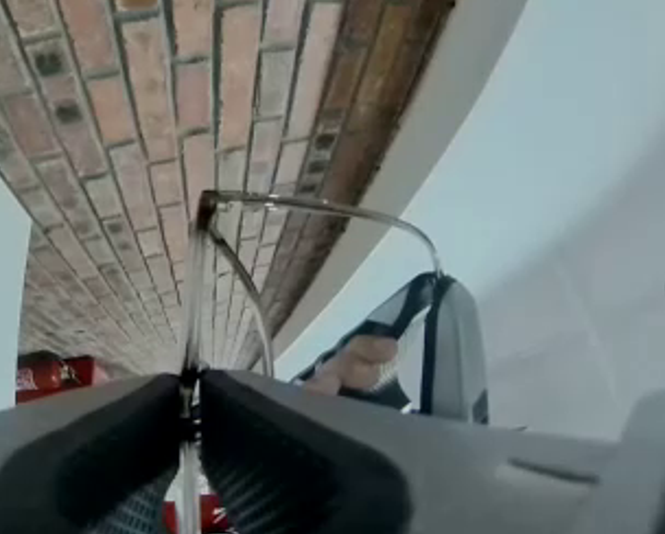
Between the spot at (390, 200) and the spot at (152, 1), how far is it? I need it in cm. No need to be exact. 55cm
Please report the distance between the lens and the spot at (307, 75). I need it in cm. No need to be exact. 45cm
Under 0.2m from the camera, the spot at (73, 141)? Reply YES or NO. NO
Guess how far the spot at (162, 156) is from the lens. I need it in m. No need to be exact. 0.45m
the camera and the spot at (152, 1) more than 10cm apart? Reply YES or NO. YES
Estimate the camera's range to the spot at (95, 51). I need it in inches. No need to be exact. 10in
